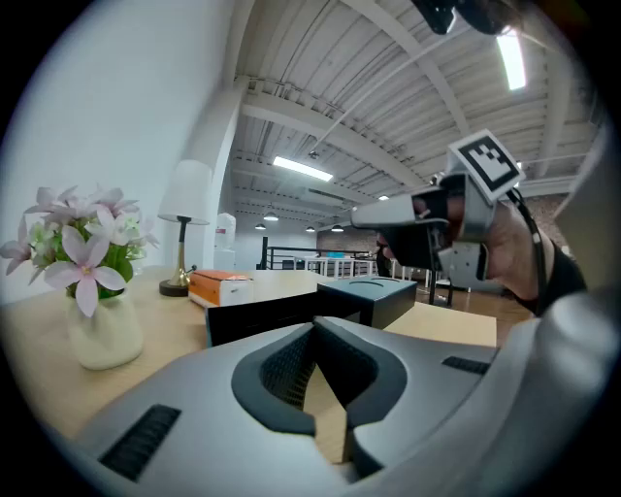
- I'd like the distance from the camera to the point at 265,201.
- Roughly 410.0 cm.
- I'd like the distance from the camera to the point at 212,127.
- Roughly 88.8 cm.
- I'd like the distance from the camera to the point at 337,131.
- Roughly 172.3 cm.
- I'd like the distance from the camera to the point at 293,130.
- Roughly 192.9 cm.
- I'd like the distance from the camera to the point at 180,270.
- Roughly 33.4 cm.
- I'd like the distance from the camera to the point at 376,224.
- Roughly 12.9 cm.
